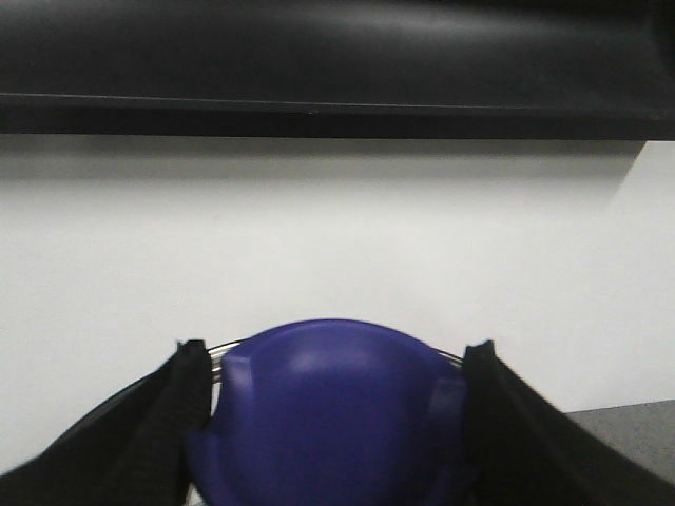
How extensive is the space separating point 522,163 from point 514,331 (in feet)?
0.539

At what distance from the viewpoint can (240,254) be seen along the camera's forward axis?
407mm

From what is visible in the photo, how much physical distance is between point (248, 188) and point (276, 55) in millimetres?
110

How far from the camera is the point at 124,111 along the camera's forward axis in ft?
0.941

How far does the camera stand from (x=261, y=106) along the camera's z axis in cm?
30.1

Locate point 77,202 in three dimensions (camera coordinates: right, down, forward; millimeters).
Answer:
(-182, -20, 366)

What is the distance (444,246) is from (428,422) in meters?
0.347

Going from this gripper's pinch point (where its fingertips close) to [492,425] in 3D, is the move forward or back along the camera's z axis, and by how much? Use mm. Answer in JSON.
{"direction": "back", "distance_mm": 22}

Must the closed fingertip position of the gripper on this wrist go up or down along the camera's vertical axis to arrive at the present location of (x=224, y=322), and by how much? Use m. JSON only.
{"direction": "down", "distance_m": 0.041}

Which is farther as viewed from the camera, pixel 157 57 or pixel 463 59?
pixel 463 59

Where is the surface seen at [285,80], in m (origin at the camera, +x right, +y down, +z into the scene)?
(-0.032, -0.092, 0.317)

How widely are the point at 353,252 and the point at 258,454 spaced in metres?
0.330

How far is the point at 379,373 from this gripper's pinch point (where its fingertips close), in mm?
10

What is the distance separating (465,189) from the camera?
0.430 metres

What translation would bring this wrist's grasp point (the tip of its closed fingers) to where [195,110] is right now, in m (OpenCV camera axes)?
(-0.079, -0.101, 0.176)

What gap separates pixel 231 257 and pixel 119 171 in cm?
10.2

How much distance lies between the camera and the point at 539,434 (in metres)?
0.078

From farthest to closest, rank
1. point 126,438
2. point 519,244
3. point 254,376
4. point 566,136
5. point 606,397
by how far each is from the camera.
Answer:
point 606,397, point 519,244, point 566,136, point 254,376, point 126,438

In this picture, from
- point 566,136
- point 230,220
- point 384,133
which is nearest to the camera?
point 384,133

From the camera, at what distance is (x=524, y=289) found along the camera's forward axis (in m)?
0.480

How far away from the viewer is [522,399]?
88 mm

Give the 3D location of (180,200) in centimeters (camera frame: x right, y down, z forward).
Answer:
(-11.5, -2.3, 38.1)

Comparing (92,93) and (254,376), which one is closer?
(254,376)

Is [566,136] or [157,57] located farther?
[566,136]

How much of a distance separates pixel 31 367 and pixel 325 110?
30.4 centimetres

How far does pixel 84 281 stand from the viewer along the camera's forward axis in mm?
388

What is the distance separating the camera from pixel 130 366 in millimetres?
423
